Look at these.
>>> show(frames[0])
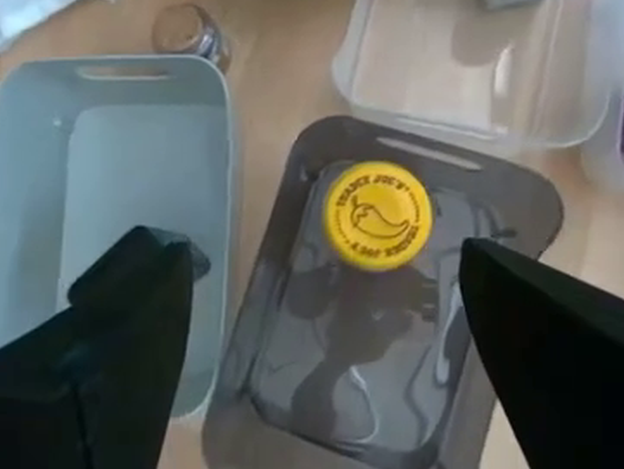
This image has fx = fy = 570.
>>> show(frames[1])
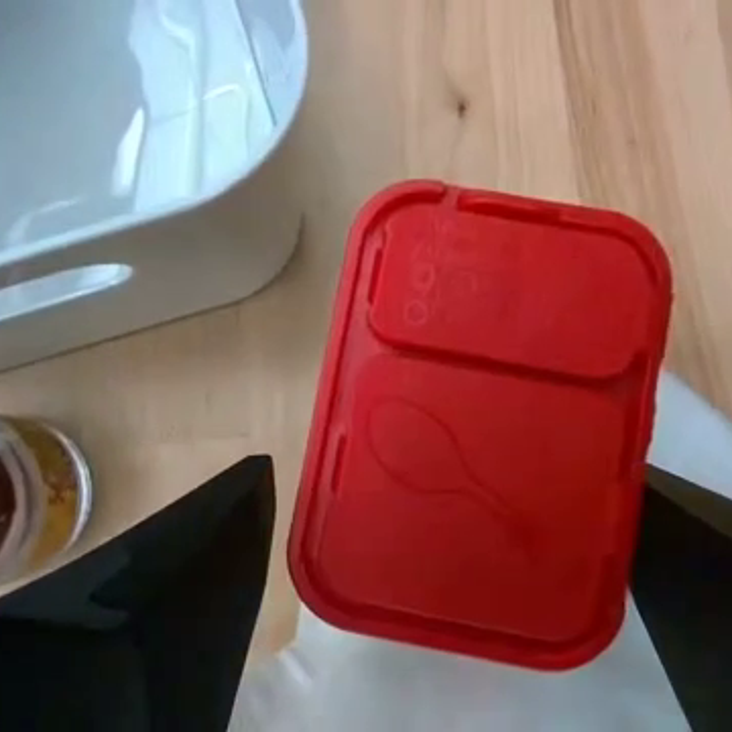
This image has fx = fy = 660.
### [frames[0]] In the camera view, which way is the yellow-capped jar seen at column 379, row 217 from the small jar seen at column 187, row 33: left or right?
right

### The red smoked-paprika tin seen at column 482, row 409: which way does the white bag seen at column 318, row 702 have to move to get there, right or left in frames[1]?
right

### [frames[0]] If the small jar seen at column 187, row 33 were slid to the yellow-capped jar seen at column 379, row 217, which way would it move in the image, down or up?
down

